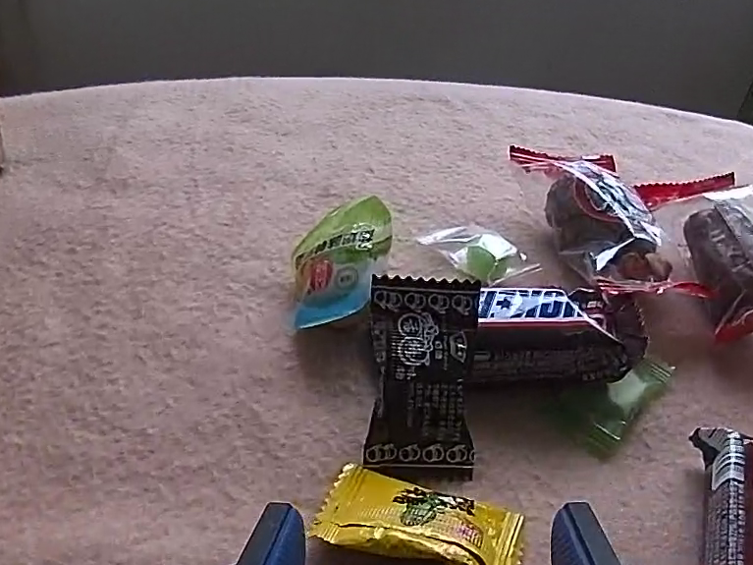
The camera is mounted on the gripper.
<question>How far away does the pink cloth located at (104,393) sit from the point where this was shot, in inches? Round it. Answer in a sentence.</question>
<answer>From the lens, the pink cloth located at (104,393) is about 6 in away.</answer>
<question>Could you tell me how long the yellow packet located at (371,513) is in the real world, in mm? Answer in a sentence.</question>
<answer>The object referred to as the yellow packet located at (371,513) is roughly 47 mm long.</answer>
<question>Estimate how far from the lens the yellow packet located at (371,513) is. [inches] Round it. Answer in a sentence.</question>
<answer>Seen from the camera, the yellow packet located at (371,513) lies at a depth of 5 in.</answer>
